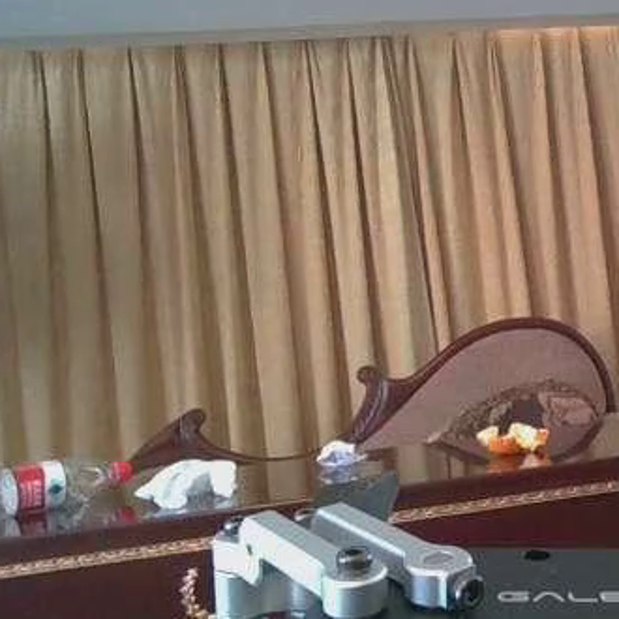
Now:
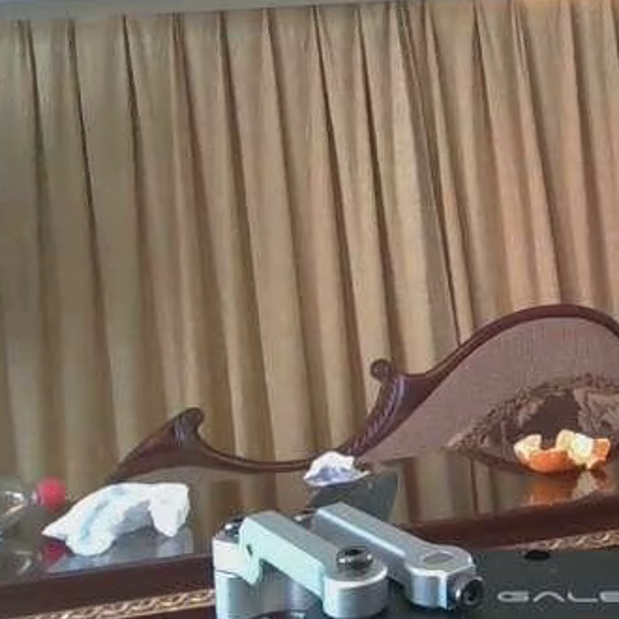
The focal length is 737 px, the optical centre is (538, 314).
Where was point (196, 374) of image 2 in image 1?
[194, 377]
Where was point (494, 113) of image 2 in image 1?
[471, 139]
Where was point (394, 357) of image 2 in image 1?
[378, 363]
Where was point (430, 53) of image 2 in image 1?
[412, 84]
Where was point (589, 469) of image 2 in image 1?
[533, 452]
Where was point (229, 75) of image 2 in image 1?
[227, 103]
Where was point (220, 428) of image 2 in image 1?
[217, 427]
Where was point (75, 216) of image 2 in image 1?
[83, 232]
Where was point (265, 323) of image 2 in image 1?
[259, 331]
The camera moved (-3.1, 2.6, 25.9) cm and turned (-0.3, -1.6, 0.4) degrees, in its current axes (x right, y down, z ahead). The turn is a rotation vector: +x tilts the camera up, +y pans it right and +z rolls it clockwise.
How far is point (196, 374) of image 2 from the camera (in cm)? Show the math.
Match in image 1: (194, 377)
Lens distortion: small
Corrected for the turn = (194, 377) rotated by (0.3, 1.6, -0.4) degrees = (219, 375)
Parallax in x = 219 - 196 = 23 px
Pixels from centre = 219 - 538 = -319 px
Depth = (focal length * move right - pixels from centre * move ahead) / parallax = (737 * (-3.1) - (-319) * 25.9) / 23 = (-2284.7 - (-8262.1)) / 23 = 5977.4 / 23 = 259.9 cm
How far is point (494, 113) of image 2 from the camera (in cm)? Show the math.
Match in image 1: (471, 139)
Lens distortion: small
Corrected for the turn = (471, 139) rotated by (0.3, 1.6, -0.4) degrees = (490, 136)
Parallax in y = 136 - 113 = 23 px
Pixels from centre = 136 - 314 = -178 px
Depth = (focal length * move down - pixels from centre * move ahead) / parallax = (737 * 2.6 - (-178) * 25.9) / 23 = (1916.2 - (-4610.2)) / 23 = 6526.4 / 23 = 283.8 cm
